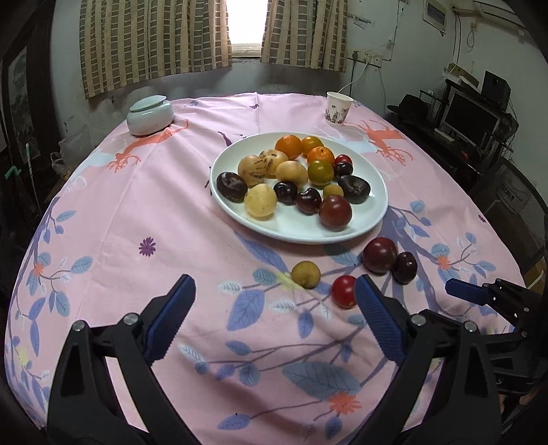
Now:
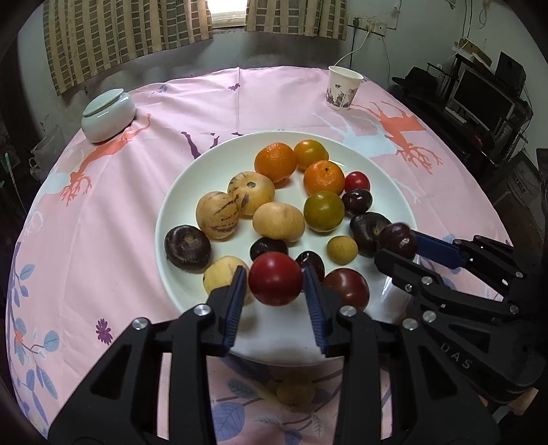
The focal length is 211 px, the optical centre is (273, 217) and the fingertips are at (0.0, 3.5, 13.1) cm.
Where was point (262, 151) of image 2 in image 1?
[280, 139]
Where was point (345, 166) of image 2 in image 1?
[336, 154]
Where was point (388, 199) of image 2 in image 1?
[366, 173]
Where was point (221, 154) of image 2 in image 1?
[250, 142]
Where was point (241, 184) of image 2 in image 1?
[267, 154]
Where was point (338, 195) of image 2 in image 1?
[330, 163]
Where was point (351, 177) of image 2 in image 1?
[339, 157]
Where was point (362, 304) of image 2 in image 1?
[347, 213]
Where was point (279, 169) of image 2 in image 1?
[291, 150]
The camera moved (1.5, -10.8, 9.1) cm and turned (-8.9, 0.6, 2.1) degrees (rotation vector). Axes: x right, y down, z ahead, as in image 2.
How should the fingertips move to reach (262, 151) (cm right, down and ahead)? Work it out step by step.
In image 1: (280, 139)
Lens distortion: too large to triangulate
Estimated depth ~ 21.5 cm
Right of the camera ~ -1.2 cm
Down from the camera ~ -6.9 cm
Offset = (right, down, depth) - fingertips = (-1.2, -6.9, 21.5) - (0.0, 3.5, 13.1) = (-1.2, -10.4, 8.4) cm
Would closing now pinch that exact spot? no
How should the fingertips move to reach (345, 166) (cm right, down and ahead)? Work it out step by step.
In image 1: (336, 154)
Lens distortion: small
With the camera's turn undone = (336, 154) rotated by (8.9, -0.6, -2.1) degrees = (334, 114)
Shift in y = 114 - 166 = -52 px
Pixels from centre = 114 - 217 = -103 px
Depth = (focal length * move down - pixels from centre * move ahead) / shift = (211 * (-10.8) - (-103) * 9.1) / (-52) = (-2278.8 - (-937.3)) / (-52) = -1341.5 / (-52) = 25.8 cm
Right of the camera ~ 9.3 cm
Down from the camera ~ -6.6 cm
Offset = (right, down, depth) - fingertips = (9.3, -6.6, 25.8) - (0.0, 3.5, 13.1) = (9.3, -10.1, 12.7) cm
Would closing now pinch that exact spot? no
